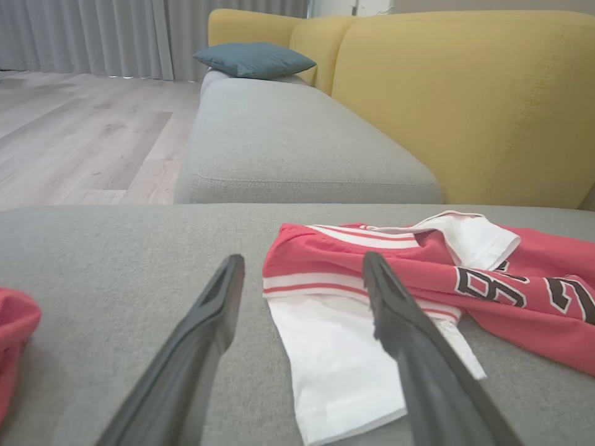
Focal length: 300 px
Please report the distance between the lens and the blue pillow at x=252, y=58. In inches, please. 58.4 inches
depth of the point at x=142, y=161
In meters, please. 1.361 meters
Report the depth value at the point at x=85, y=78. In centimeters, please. 289.5 centimeters
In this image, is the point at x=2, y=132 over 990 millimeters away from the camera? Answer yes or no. Yes
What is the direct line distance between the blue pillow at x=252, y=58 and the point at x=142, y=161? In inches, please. 28.1 inches
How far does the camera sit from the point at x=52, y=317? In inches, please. 8.3 inches
